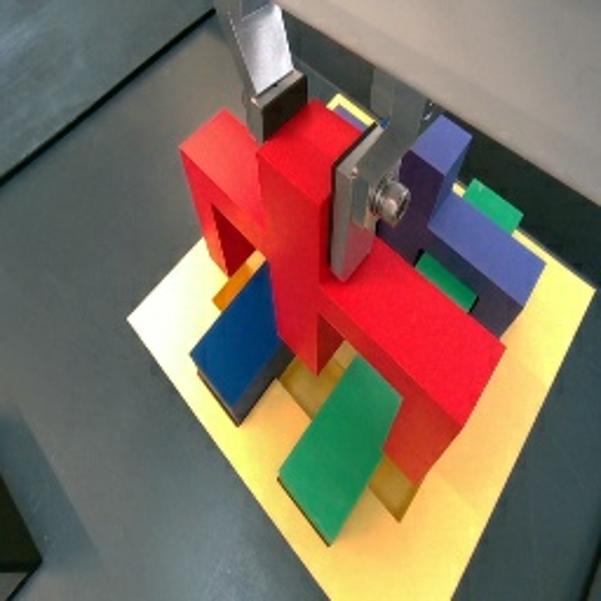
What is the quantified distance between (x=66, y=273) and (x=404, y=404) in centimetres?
31.3

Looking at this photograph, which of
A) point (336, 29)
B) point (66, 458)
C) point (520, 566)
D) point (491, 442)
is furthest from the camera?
point (66, 458)

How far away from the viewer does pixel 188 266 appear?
10.47 inches

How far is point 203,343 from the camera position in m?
0.21

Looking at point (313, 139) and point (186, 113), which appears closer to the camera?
point (313, 139)

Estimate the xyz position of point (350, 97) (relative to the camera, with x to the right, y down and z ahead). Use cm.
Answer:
(6.1, -16.3, 39.1)

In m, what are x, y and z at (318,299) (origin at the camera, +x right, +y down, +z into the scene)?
(0.010, 0.000, 0.158)

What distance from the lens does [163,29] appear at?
1.411 ft

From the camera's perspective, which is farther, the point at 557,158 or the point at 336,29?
the point at 336,29

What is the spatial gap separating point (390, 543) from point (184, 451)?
0.505ft

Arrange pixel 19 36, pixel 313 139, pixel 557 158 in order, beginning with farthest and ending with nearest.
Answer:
pixel 19 36 > pixel 313 139 > pixel 557 158

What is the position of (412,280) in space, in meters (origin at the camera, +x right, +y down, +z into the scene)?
(0.048, -0.006, 0.149)

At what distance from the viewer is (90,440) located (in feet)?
0.91

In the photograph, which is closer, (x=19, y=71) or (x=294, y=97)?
(x=294, y=97)

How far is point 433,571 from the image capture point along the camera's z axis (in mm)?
193

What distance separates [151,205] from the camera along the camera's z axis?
13.96 inches

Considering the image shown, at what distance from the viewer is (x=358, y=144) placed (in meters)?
0.12

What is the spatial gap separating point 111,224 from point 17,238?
0.291 ft

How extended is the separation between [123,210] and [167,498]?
210 millimetres

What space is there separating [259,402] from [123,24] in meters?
0.38

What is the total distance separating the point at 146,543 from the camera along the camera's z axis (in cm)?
25.1

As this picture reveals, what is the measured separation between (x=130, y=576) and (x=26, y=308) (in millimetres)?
196

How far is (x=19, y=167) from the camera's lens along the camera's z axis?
0.38 m
